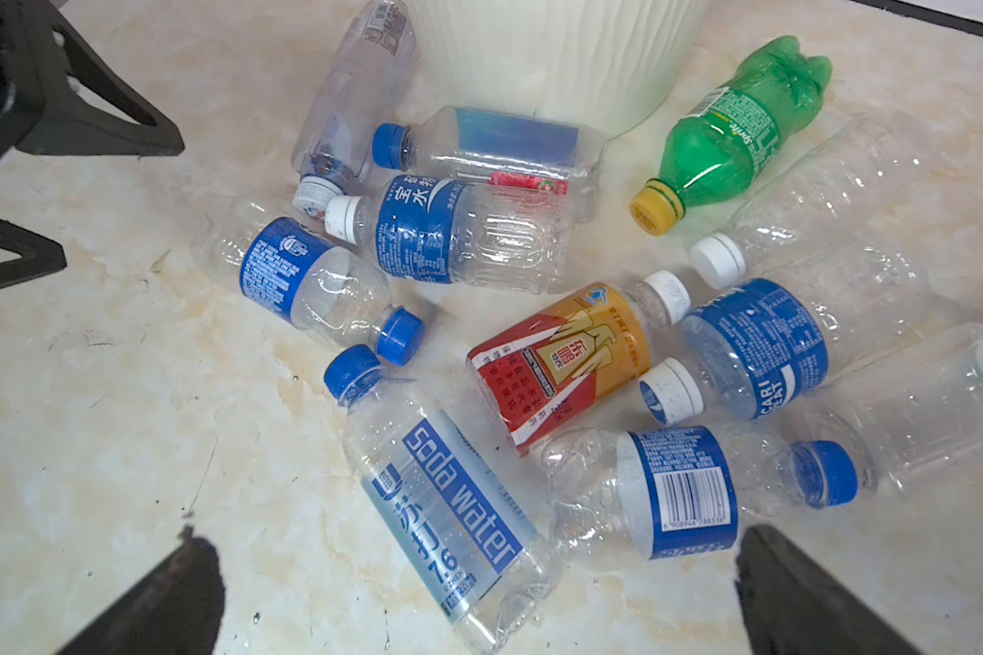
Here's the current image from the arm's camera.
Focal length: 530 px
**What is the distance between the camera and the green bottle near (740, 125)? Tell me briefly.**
Roughly 339 mm from the viewpoint.

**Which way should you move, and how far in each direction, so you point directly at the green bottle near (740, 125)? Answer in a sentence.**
Shift 171 mm to the right and 4 mm up.

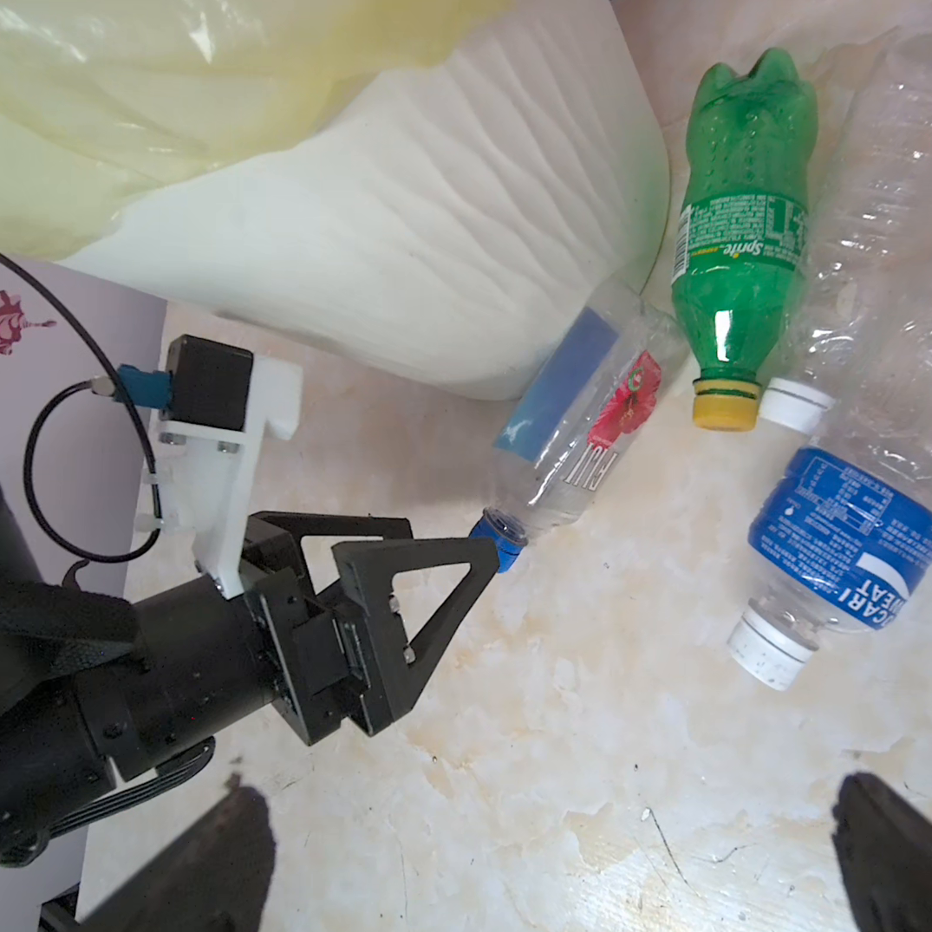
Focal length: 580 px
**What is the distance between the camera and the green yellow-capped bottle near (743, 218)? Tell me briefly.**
Roughly 259 mm from the viewpoint.

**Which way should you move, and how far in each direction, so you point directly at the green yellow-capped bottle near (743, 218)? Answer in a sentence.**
Shift 88 mm to the right and 67 mm up.

